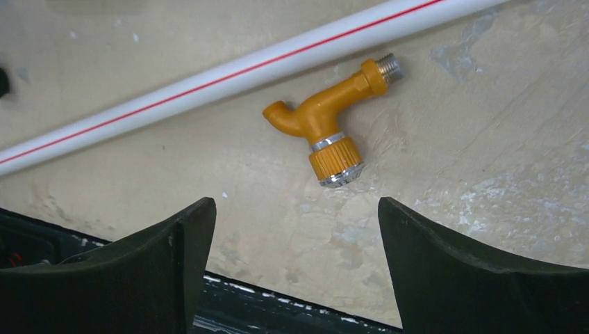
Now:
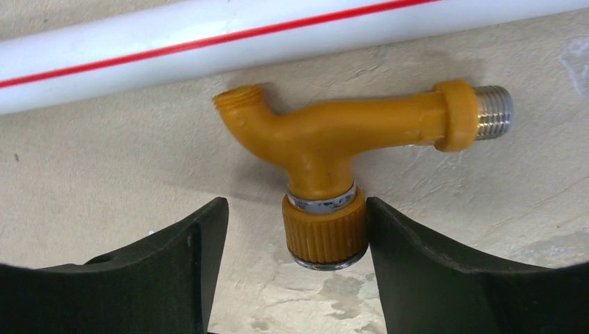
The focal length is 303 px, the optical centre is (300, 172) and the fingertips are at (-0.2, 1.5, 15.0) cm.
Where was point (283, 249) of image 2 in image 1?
[301, 201]
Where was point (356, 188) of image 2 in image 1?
[343, 133]
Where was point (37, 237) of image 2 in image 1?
[163, 201]
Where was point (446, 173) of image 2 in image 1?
[391, 135]
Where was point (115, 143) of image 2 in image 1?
[210, 134]
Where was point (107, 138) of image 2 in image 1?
[207, 131]
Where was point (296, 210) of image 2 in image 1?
[313, 153]
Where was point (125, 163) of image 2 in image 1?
[214, 145]
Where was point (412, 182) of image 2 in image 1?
[372, 143]
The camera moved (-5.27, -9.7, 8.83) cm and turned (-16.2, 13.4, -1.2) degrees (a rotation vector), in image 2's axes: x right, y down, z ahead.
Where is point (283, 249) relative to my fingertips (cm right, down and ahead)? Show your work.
In image 1: (301, 201)
Lens distortion: small
Corrected for the turn = (301, 201) rotated by (16.2, -13.4, 1.2) degrees = (228, 113)
Disparity in y = 113 − 249 = -136 px
Pixels from centre = 113 − 172 = -59 px
Depth = (focal length × move down − pixels from centre × move ahead) / disparity = (303 × (-9.7) − (-59) × 8.83) / (-136) = (-2939.1 − (-520.97)) / (-136) = -2418.13 / (-136) = 17.8 cm
Right of the camera = (x − centre x) × depth / focal length = (283 − 300) × 17.8 / 303 = -1.0 cm
Down from the camera = (y − centre y) × depth / focal length = (249 − 172) × 17.8 / 303 = 4.5 cm
Offset = (right, down, depth) − fingertips = (-1.0, 4.5, 17.8) − (-0.2, 1.5, 15.0) = (-0.8, 3.0, 2.8) cm
Between the fingers? no
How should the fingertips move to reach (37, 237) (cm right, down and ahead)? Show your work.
In image 1: (163, 201)
Lens distortion: small
Corrected for the turn = (163, 201) rotated by (16.2, -13.4, 1.2) degrees = (62, 108)
Disparity in y = 108 − 237 = -129 px
Pixels from centre = 108 − 172 = -64 px
Depth = (focal length × move down − pixels from centre × move ahead) / disparity = (303 × (-9.7) − (-64) × 8.83) / (-129) = (-2939.1 − (-565.12)) / (-129) = -2373.98 / (-129) = 18.4 cm
Right of the camera ≈ -16.3 cm
Down from the camera ≈ 4.0 cm
Offset = (right, down, depth) − fingertips = (-16.3, 4.0, 18.4) − (-0.2, 1.5, 15.0) = (-16.1, 2.5, 3.4) cm
Between the fingers? no
